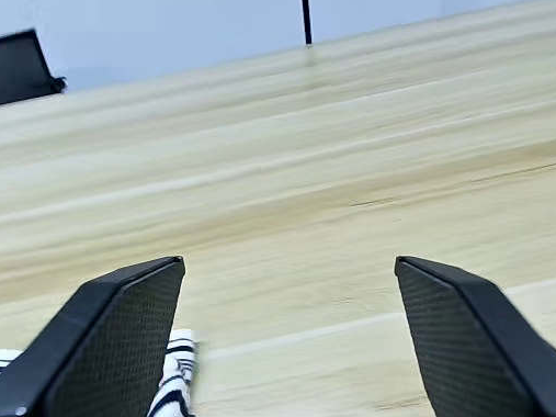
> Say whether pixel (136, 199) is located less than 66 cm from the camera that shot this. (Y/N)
Y.
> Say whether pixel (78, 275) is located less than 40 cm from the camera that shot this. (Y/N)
Y.
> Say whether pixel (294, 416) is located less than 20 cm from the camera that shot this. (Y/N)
Y.
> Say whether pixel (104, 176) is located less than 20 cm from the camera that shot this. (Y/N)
N.
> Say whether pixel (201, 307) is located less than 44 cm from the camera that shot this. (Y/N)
Y.
